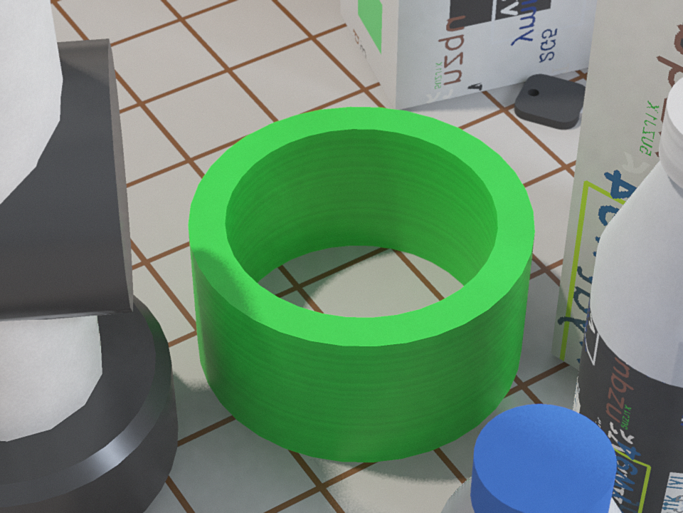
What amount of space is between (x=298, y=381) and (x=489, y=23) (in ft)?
0.556

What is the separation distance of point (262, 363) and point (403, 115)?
0.094 m

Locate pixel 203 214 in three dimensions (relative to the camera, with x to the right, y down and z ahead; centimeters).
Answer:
(-3.9, -1.2, 48.2)

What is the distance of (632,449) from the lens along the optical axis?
1.327ft

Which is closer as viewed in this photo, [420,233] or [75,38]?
[420,233]

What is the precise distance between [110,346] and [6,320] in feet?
0.190

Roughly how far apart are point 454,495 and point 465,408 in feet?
0.308

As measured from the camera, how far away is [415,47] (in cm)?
57.1

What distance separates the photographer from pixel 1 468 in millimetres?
435

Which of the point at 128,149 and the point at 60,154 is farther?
the point at 128,149

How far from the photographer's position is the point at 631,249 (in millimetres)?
377

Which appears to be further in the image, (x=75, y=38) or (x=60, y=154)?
(x=75, y=38)

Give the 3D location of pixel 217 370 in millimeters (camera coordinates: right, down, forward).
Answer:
(-35, 32, 487)

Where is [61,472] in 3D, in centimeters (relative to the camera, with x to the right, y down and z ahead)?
(-7.0, 5.4, 43.4)

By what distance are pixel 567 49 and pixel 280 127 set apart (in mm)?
133

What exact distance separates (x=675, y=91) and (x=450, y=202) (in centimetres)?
15.7

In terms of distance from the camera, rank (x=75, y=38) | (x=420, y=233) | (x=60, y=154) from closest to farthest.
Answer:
(x=60, y=154) < (x=420, y=233) < (x=75, y=38)

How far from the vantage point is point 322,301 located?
1.721 feet

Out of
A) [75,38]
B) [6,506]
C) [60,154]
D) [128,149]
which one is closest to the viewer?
[60,154]

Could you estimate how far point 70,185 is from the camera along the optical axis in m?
0.384

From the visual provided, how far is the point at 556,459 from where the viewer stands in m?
0.363

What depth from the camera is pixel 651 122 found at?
1.407 ft

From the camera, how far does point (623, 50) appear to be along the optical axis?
1.384ft
